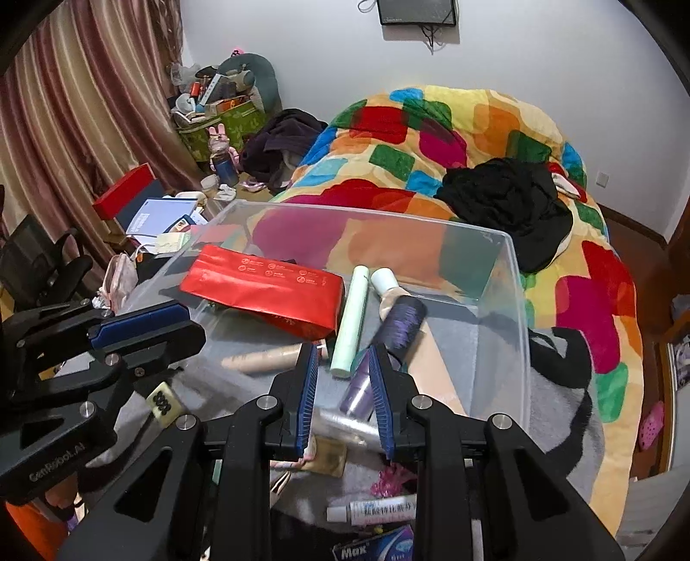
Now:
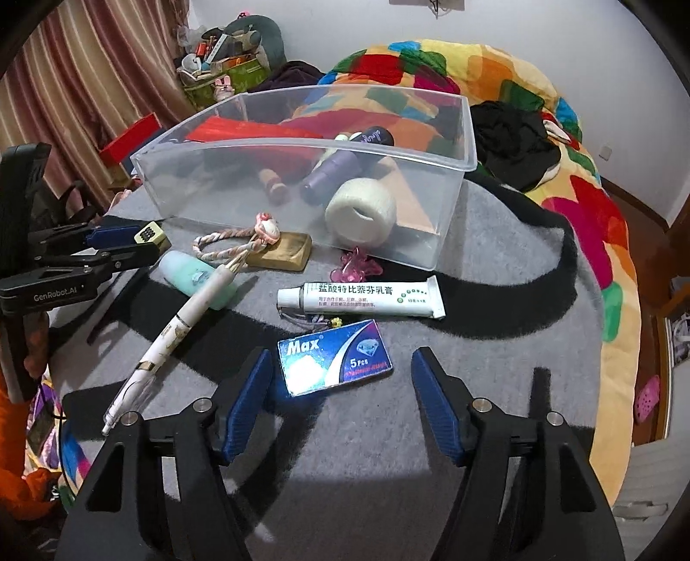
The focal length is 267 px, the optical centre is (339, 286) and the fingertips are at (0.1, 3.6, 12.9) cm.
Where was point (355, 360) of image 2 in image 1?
[395, 556]
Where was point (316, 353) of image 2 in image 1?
[365, 556]
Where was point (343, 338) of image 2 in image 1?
[385, 543]
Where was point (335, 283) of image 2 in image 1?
[376, 500]
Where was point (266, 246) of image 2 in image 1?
[306, 461]
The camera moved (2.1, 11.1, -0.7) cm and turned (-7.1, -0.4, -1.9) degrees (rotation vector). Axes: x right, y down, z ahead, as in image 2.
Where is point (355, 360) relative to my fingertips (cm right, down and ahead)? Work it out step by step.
Match in image 1: (395, 556)
Lens distortion: too large to triangulate
Depth ≈ 11.5 cm
Right of the camera = (x - centre x) × depth / focal length = (355 - 339) × 11.5 / 267 = 0.7 cm
Down from the camera = (y - centre y) × depth / focal length = (360 - 286) × 11.5 / 267 = 3.2 cm
Offset = (right, down, depth) - fingertips = (0.7, 3.2, 11.5) - (0.1, 3.6, 12.9) = (0.6, -0.4, -1.4) cm
Between the fingers? yes
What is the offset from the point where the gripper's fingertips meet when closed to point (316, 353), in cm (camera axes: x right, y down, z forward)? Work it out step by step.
Match in image 1: (365, 556)
Lens distortion: too large to triangulate
Depth ≈ 11.7 cm
Right of the camera = (x - centre x) × depth / focal length = (316 - 339) × 11.7 / 267 = -1.0 cm
Down from the camera = (y - centre y) × depth / focal length = (353 - 286) × 11.7 / 267 = 2.9 cm
Offset = (right, down, depth) - fingertips = (-1.0, 2.9, 11.7) - (0.1, 3.6, 12.9) = (-1.1, -0.7, -1.2) cm
Between the fingers? yes
